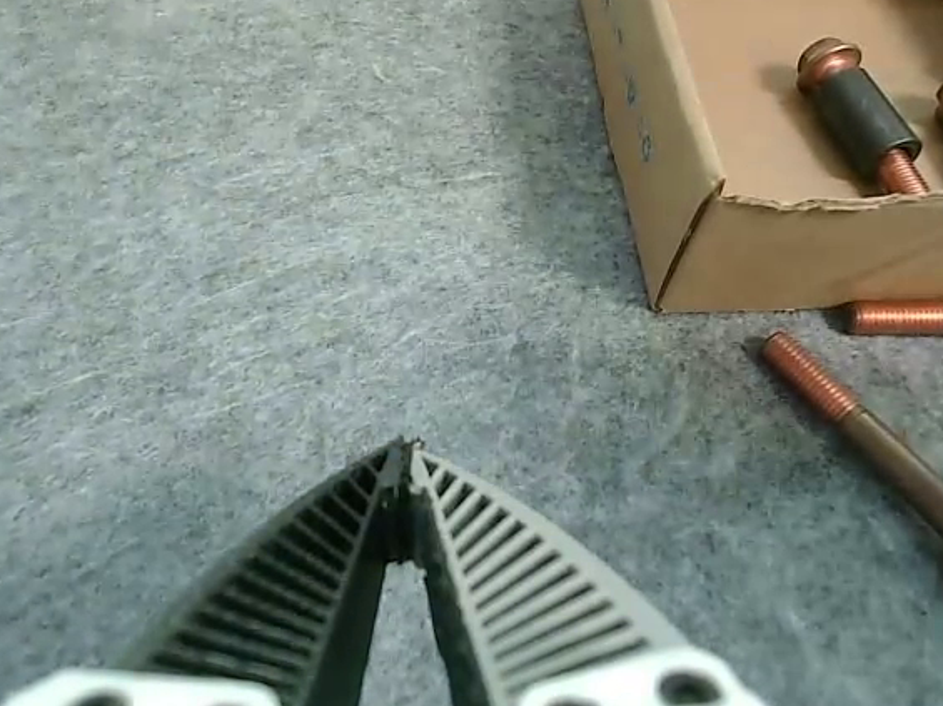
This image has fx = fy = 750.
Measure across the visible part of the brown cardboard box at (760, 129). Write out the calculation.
True size ≈ 11.3 cm
Edge pixels: (608, 129), (942, 129)
Apparent size = 942 - 608 = 334 px
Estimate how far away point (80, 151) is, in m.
0.246
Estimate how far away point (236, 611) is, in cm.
8.9
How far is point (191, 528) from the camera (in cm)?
18.0
